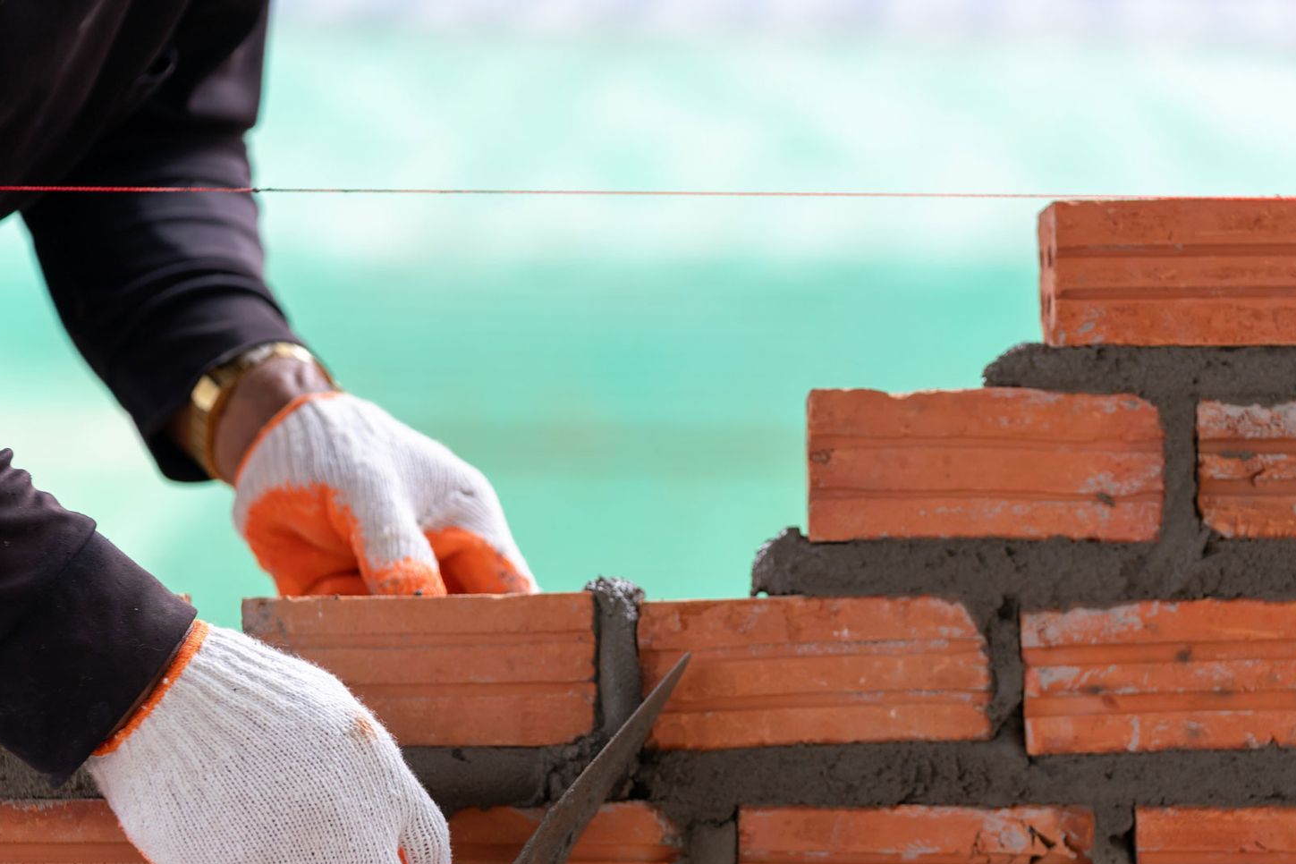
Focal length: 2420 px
[request] Is the gap between the camera and the red brick at pixel (1221, 270) smaller than 2000 millimetres? Answer yes or no.
[reply] yes
[request] What's the camera's distance to the white knit glove at pixel (280, 818)? No need to be exact. Write numbers in words.
[reply] nine hundred seventy-four millimetres
[request] From the camera's point of view, is the dark sleeve cuff at pixel (75, 660) more than 2000 millimetres away? Answer yes or no.
[reply] no
[request] The surface at (1135, 215): more than 3000 millimetres from the lens or not? Answer yes or no.
[reply] no
[request] Find the real distance, not the image one, between the dark sleeve cuff at pixel (75, 660) and the white knit glove at pixel (280, 818). No need to be exact. Write numbers in words.
[reply] one hundred three millimetres
